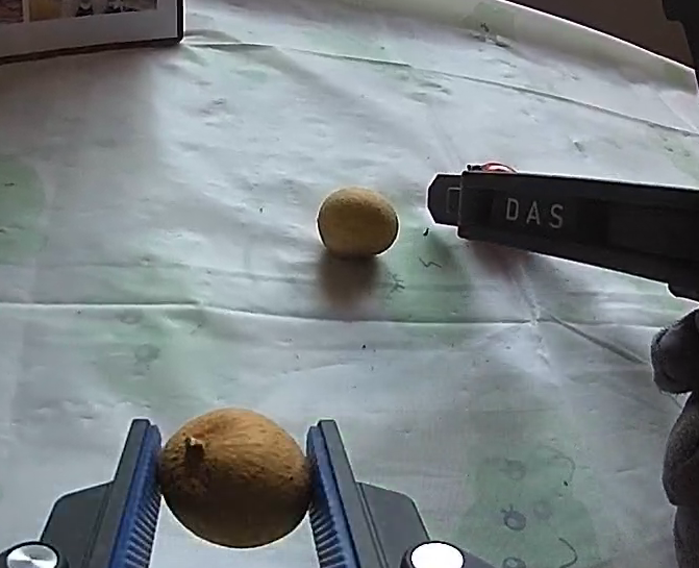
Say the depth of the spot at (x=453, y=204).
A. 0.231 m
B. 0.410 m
A

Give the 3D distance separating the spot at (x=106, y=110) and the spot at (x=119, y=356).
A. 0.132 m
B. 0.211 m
A

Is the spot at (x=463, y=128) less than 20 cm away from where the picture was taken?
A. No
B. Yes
A

